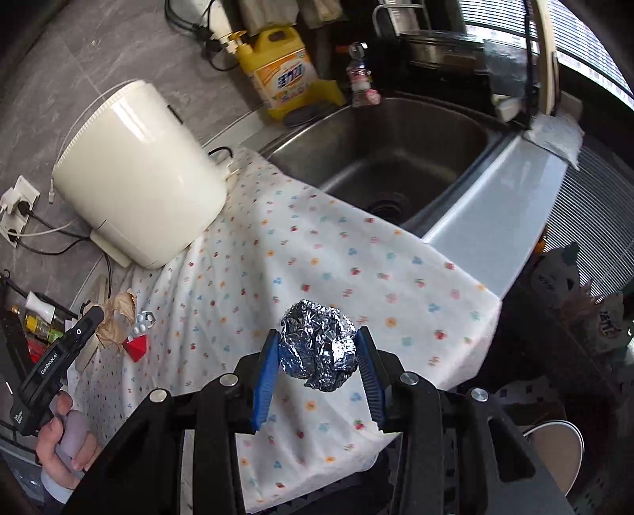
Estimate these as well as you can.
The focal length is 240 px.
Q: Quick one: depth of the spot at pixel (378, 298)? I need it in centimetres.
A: 18.9
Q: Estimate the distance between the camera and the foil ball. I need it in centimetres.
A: 11.0
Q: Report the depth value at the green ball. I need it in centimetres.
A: Not in this picture.
